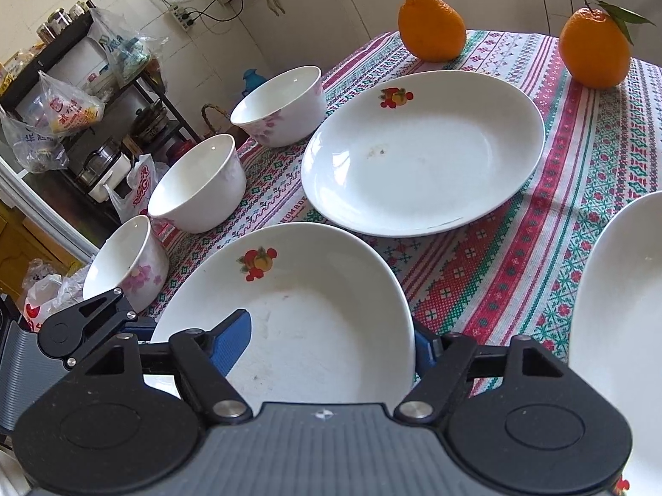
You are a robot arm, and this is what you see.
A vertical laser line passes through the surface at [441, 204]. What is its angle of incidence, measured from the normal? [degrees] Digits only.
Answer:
8
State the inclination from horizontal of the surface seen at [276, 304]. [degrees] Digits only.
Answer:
6
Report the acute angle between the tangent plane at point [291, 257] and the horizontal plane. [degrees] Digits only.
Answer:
38
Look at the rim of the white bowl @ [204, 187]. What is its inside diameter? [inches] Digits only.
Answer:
4
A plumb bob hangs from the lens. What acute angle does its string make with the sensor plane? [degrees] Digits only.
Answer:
46
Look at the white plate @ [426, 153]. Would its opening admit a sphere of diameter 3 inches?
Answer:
Yes.
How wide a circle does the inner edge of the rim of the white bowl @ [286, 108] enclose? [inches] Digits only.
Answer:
4
